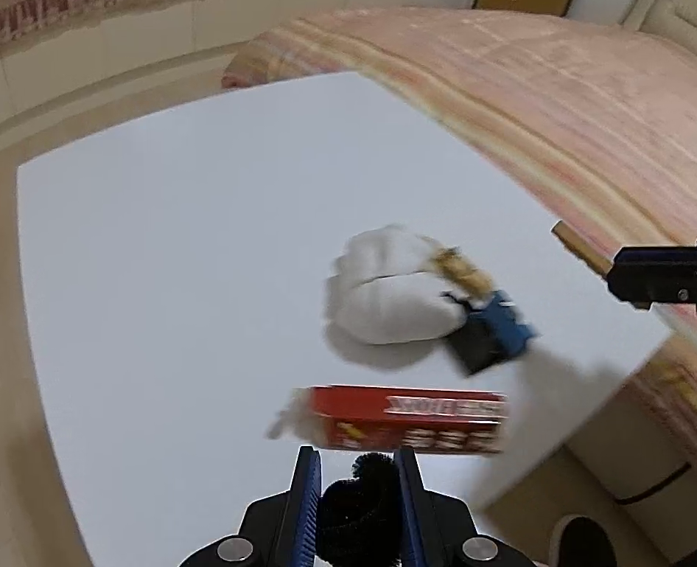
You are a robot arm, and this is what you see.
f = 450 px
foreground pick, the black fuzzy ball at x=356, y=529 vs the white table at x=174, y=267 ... the black fuzzy ball
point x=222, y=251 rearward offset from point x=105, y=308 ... 3.4 cm
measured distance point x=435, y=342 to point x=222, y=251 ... 12.8 cm
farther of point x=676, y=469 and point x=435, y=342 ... point x=676, y=469
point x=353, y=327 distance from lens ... 20.8 cm
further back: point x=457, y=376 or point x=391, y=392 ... point x=457, y=376
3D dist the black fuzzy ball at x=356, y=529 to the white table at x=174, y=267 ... 18.5 cm
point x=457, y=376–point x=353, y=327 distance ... 5.6 cm
